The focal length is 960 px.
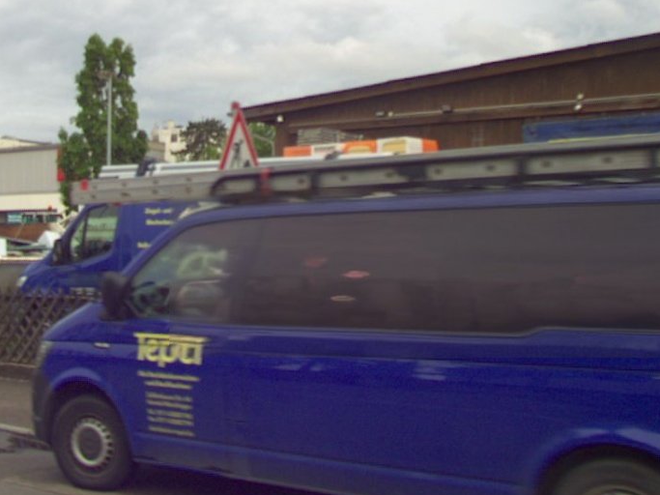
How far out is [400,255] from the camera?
5390mm

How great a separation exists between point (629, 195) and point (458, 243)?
32.1 inches

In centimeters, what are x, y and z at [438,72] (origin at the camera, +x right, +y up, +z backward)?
(244, 403, -2388)

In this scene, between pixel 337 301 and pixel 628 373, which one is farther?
pixel 337 301

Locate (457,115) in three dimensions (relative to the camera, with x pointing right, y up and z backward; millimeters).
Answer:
(2875, 3036, -23881)

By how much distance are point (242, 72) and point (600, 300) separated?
5.31 m

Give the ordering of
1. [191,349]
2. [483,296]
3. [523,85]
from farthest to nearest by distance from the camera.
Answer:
1. [523,85]
2. [191,349]
3. [483,296]

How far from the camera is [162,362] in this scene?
6.05m

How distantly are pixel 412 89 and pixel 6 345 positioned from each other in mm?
14877

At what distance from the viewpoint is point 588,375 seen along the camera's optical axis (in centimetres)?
484

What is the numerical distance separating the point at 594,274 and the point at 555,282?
206mm

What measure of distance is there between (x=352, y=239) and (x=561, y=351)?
4.13 ft

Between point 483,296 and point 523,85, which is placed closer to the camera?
point 483,296

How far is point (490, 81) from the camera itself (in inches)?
928

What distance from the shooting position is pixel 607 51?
22.4 metres

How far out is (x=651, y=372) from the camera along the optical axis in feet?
15.5

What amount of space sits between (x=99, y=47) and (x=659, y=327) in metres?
34.7

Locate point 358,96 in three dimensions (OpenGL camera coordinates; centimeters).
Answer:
(63, 372, -2506)

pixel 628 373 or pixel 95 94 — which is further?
pixel 95 94

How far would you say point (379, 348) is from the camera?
211 inches

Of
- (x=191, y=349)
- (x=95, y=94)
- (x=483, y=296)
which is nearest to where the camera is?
(x=483, y=296)

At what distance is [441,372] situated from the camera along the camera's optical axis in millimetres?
5128

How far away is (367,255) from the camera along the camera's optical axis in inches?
216
